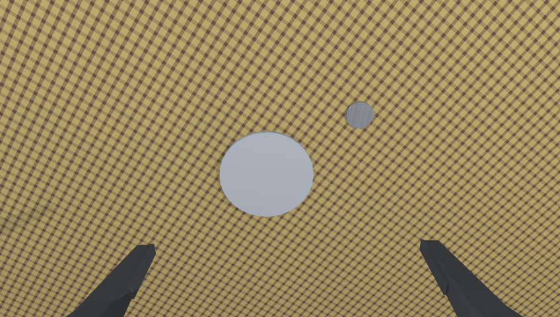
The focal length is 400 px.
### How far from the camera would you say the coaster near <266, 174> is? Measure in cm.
38.5

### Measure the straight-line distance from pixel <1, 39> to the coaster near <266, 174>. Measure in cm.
25.1

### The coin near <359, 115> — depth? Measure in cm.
36.6

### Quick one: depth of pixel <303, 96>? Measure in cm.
35.9

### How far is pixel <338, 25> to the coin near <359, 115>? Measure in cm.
8.2

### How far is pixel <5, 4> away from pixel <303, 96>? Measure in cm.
25.4

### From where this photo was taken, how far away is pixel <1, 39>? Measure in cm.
33.0

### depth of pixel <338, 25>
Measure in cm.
33.5

